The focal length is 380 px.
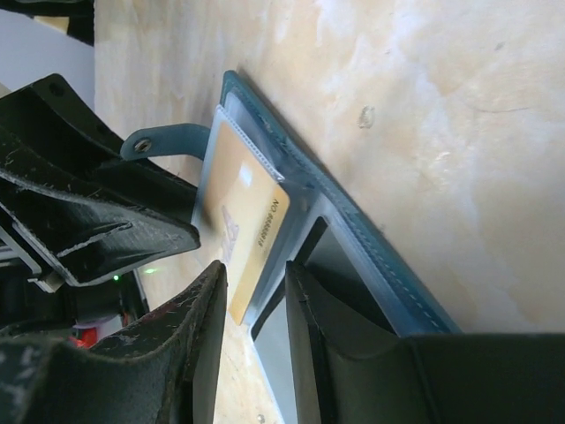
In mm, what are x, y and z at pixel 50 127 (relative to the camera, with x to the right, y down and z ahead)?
(-125, -46, 200)

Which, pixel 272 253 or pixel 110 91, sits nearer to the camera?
pixel 272 253

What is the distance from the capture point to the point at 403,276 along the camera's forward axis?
0.375ft

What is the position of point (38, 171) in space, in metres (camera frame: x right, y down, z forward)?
(-0.117, -0.019, 0.177)

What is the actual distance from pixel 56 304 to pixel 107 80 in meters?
0.270

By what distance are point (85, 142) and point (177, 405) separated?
180 mm

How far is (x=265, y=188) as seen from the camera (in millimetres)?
145

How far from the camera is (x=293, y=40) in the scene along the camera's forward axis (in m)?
0.147

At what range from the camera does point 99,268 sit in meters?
0.209

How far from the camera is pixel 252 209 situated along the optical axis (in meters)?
0.155

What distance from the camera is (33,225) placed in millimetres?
189

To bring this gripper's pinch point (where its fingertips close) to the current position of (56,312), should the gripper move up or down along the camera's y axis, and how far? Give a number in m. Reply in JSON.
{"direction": "down", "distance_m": 0.089}

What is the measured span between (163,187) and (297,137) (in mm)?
89

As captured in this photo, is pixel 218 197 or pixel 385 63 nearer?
pixel 385 63

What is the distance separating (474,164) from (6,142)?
19.7cm

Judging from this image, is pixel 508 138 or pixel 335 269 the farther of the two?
pixel 335 269

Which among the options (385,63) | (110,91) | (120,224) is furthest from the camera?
(110,91)

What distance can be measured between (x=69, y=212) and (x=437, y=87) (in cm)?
18.2

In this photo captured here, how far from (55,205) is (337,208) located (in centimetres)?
15.1

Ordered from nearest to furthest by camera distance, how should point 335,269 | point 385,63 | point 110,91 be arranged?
point 385,63, point 335,269, point 110,91

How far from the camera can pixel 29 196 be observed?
189mm

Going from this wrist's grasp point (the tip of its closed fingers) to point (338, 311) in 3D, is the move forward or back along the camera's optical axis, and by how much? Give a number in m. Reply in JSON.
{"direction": "back", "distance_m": 0.055}

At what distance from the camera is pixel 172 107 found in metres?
0.271

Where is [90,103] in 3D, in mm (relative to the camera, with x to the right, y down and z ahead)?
(-309, -174, 600)

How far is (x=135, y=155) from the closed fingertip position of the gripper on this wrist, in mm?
99

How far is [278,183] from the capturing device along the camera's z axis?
0.138m

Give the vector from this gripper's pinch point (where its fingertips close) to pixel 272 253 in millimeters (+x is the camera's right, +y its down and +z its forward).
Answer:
(6, -5, 4)
